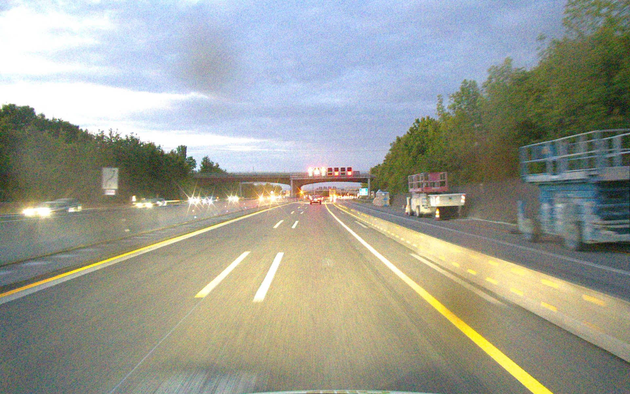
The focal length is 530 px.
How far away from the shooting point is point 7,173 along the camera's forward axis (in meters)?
63.2

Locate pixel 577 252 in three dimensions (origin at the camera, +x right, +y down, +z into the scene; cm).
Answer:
(694, 151, 1431)

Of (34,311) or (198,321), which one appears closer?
(198,321)

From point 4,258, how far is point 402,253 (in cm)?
912

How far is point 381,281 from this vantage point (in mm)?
9466

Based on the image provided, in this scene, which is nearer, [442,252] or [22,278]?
[22,278]

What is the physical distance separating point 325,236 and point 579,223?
27.8 ft

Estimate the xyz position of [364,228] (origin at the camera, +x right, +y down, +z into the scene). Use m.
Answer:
(2.10, 1.54, 24.95)

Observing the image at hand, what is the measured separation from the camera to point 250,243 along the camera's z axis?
55.3 ft

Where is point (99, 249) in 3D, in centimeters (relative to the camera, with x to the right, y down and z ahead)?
(-582, 138, 1398)

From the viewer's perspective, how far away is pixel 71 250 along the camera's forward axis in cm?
1328

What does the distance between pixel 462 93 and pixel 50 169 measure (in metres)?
54.1

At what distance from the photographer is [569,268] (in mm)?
11305

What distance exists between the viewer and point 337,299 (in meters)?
7.87

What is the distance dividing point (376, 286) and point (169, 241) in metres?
9.92

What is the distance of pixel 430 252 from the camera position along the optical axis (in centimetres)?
1237

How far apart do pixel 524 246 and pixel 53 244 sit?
1294 cm

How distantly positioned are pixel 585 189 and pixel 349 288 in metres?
10.1

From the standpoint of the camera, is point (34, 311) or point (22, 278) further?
point (22, 278)

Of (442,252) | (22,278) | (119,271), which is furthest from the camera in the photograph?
(442,252)

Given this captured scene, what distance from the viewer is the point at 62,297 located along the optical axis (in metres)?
7.76

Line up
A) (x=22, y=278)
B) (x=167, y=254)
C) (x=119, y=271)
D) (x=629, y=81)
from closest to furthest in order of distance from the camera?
(x=22, y=278) < (x=119, y=271) < (x=167, y=254) < (x=629, y=81)

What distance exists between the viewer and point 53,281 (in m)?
9.23
